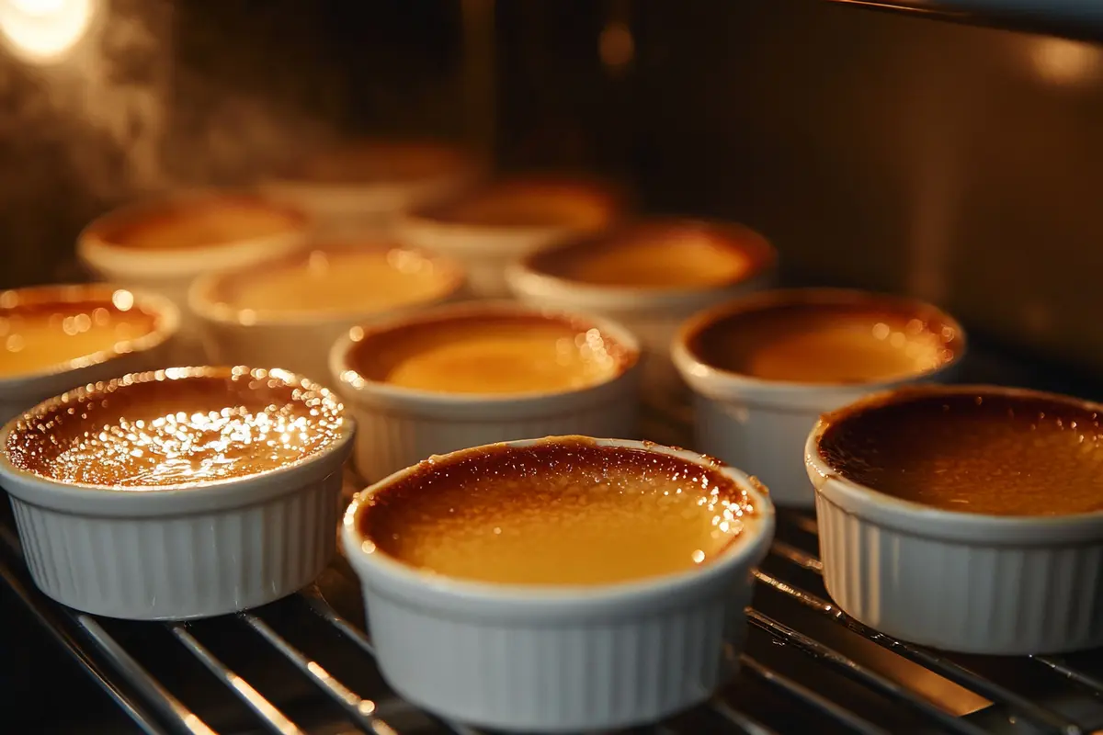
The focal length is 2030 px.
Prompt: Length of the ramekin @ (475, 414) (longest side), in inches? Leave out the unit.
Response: 3.3

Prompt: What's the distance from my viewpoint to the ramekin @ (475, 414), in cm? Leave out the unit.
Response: 59.4

